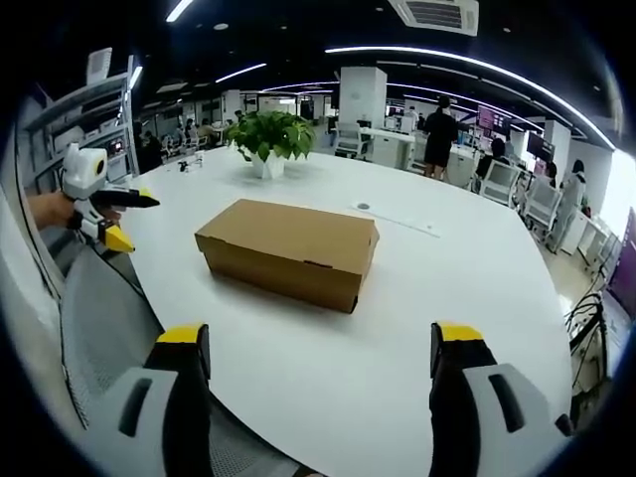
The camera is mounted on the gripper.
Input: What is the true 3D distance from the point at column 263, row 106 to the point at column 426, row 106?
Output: 5110 millimeters.
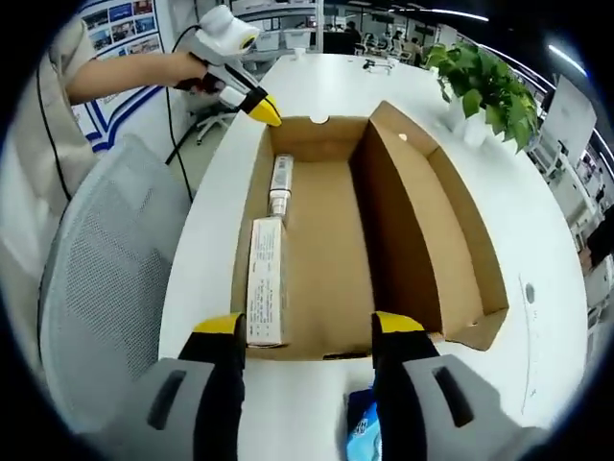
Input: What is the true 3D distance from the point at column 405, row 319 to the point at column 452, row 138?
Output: 553 millimeters.
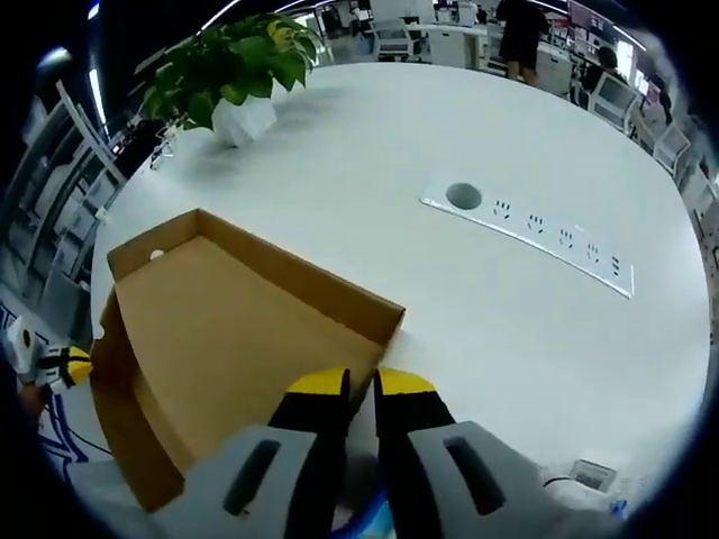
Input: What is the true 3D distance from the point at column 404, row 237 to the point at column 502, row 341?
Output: 132 millimeters.
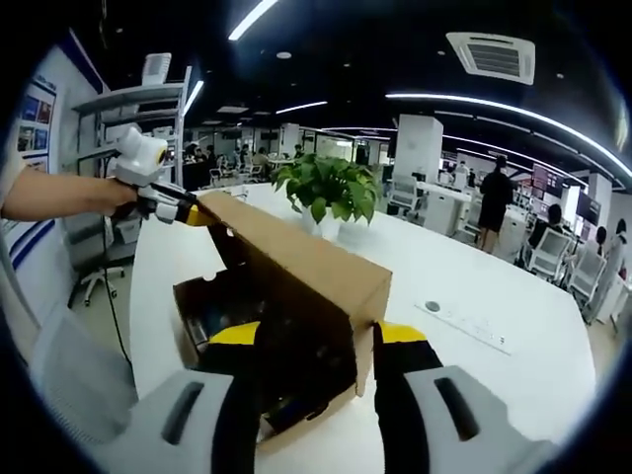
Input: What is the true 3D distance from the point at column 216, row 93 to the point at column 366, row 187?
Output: 5376 millimeters.
